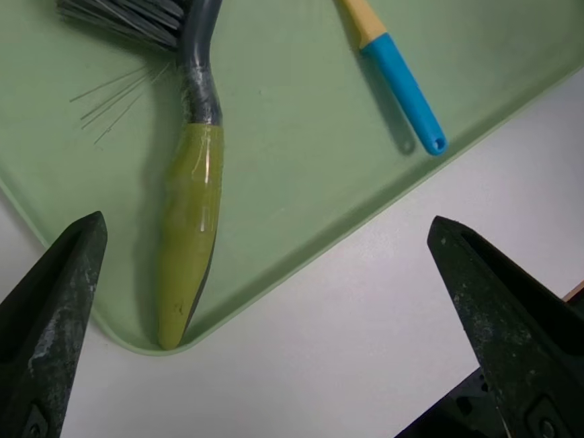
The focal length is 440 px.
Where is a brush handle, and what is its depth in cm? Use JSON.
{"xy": [193, 180], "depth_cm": 21.0}
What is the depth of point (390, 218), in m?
0.273
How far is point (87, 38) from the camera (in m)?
0.221
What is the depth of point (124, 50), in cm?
22.5
